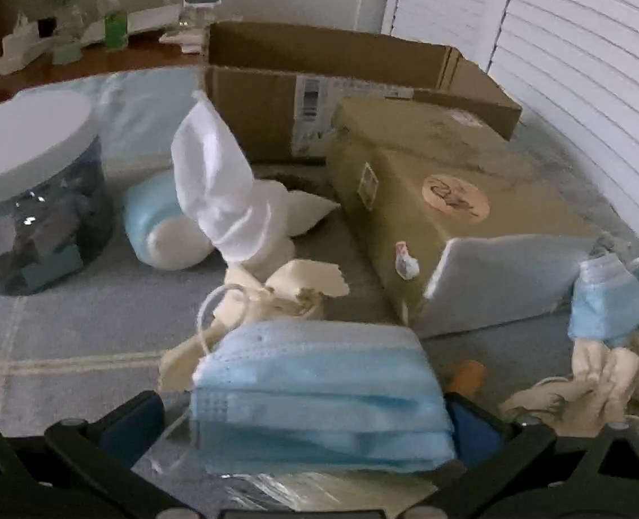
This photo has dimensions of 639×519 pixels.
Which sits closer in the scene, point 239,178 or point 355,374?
point 355,374

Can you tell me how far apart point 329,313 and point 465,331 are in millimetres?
66

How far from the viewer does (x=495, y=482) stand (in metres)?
0.065

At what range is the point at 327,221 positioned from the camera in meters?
0.236

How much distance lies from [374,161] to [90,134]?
0.135 meters

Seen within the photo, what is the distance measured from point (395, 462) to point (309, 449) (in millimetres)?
27

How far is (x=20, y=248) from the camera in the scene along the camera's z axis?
6.31 inches

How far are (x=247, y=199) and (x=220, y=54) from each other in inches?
9.22

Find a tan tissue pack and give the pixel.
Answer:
[459,222]

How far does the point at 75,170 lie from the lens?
166mm

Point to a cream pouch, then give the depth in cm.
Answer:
[273,301], 15.4 cm

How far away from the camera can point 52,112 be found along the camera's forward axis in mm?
171

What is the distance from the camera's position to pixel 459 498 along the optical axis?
0.061 meters

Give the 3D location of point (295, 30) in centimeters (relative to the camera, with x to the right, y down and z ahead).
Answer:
(-1.8, -20.1, 32.9)

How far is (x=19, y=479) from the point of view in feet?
0.180

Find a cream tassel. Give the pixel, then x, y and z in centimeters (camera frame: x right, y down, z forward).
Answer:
(307, 487), at (-0.4, 7.8, 12.9)

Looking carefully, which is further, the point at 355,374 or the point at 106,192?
the point at 106,192

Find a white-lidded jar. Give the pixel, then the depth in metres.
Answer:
[18,193], 0.141 metres

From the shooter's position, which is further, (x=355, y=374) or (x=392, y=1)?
(x=392, y=1)

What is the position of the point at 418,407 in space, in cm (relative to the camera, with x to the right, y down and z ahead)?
(3.0, 4.4, 12.0)

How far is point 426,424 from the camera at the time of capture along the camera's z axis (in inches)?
4.58
